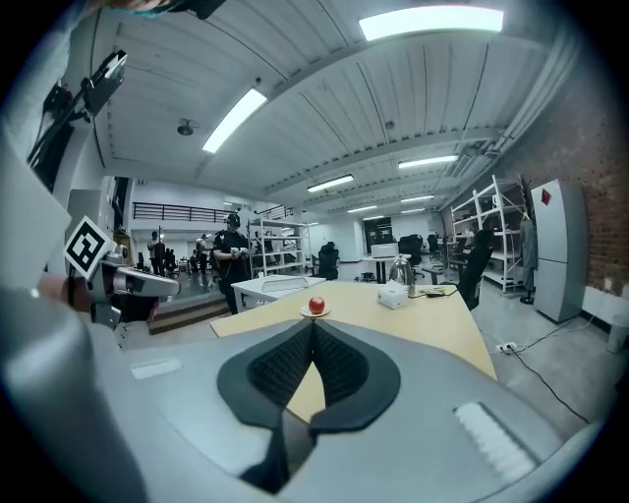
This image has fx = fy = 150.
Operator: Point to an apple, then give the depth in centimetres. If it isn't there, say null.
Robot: (314, 306), 65 cm
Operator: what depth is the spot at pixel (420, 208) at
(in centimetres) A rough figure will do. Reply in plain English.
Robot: 466 cm.
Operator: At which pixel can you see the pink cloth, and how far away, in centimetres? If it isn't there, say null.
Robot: null
